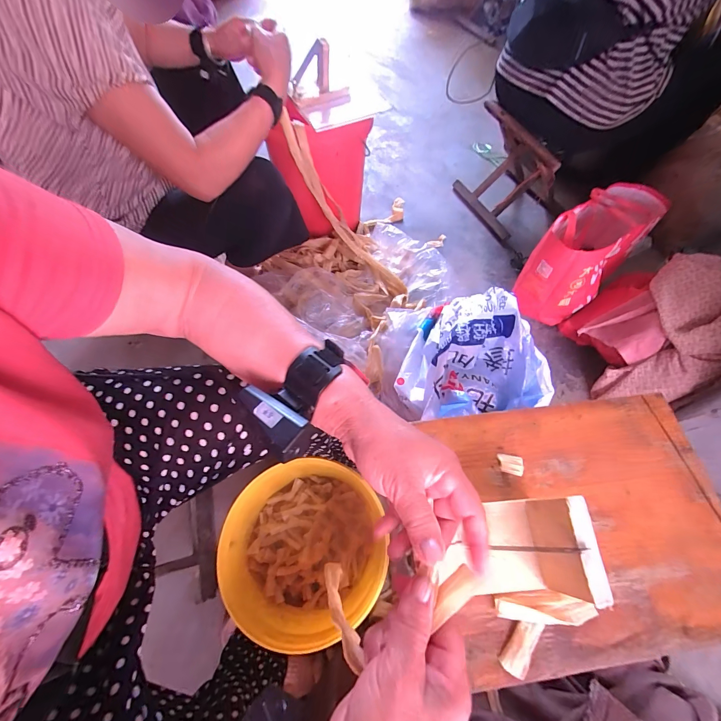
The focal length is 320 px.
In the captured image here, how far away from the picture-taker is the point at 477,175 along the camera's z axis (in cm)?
113.2

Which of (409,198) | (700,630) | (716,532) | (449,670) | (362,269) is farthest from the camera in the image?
(409,198)

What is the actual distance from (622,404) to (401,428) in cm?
31.9

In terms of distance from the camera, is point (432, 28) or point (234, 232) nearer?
point (234, 232)

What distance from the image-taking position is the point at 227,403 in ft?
1.080

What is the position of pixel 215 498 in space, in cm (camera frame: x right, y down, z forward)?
(-31.2, 29.6, 67.2)

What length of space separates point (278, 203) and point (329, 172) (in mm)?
269

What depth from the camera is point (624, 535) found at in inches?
12.78

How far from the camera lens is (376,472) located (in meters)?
0.227

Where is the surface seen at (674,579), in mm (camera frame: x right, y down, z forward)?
(305, 214, 307)

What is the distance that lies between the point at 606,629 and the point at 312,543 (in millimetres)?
415

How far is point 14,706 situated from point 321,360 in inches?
11.83

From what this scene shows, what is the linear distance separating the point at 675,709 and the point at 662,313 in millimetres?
657

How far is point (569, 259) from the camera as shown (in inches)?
27.38

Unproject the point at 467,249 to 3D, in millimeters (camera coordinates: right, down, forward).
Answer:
(345, -359, 1040)

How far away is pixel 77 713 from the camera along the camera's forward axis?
0.272 m

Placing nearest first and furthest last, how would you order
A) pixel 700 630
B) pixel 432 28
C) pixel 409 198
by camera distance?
pixel 700 630
pixel 409 198
pixel 432 28

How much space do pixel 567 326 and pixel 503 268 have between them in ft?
0.828

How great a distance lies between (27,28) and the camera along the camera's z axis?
0.386 metres

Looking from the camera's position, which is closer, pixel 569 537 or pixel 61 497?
pixel 61 497

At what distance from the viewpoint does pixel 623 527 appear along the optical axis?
32.7cm

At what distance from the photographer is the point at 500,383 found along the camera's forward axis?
2.099ft

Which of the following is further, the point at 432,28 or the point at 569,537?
the point at 432,28
